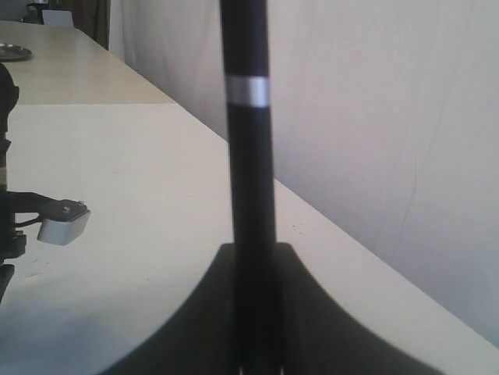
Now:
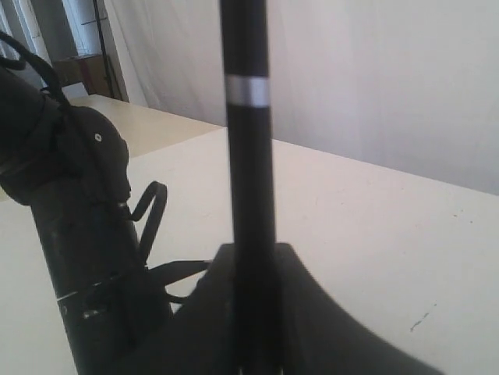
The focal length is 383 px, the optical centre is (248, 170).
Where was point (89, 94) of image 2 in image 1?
[74, 26]
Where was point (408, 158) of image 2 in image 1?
[303, 179]
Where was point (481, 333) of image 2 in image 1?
hidden
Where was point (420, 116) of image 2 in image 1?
[318, 149]
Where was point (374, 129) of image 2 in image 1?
[288, 148]
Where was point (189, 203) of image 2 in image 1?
[112, 160]
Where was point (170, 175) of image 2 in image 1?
[109, 131]
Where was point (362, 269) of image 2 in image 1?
[208, 243]
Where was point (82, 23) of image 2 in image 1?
out of view
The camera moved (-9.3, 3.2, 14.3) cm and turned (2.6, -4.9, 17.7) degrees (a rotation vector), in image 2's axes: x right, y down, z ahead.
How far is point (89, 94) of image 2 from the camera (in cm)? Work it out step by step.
In image 1: (74, 26)
Lens distortion: small
Corrected for the turn = (74, 26) rotated by (-2.6, 4.9, -17.7) degrees = (83, 102)
Parallax in y = 102 - 94 = 8 px, too small to triangulate
Depth ≈ 242.5 cm
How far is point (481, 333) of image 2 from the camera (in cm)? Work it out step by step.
In image 1: hidden, so can't triangulate
Depth ≈ 31.3 cm
